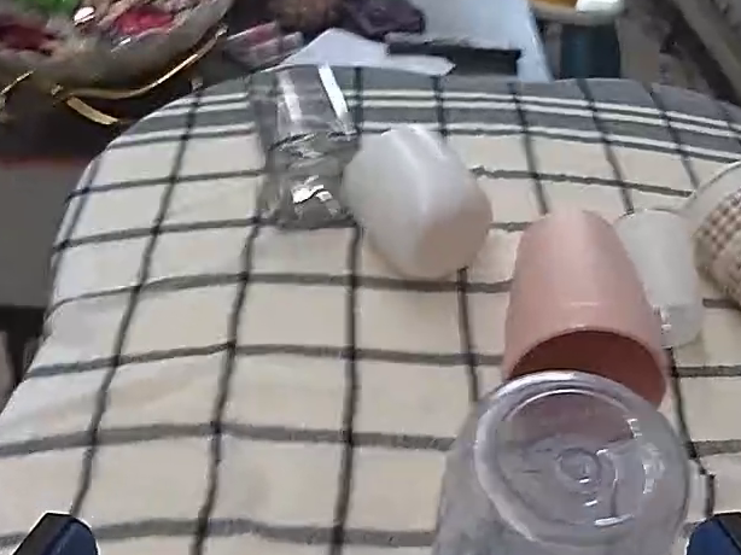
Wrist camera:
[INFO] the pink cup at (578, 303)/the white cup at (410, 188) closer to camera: pink cup
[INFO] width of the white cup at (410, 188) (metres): 0.063
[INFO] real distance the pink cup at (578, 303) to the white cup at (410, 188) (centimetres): 11.2
